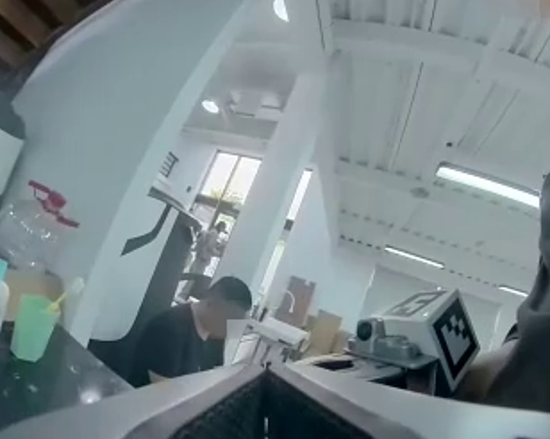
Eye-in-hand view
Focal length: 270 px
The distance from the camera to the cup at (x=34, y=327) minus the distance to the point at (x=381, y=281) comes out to -4.02 metres.
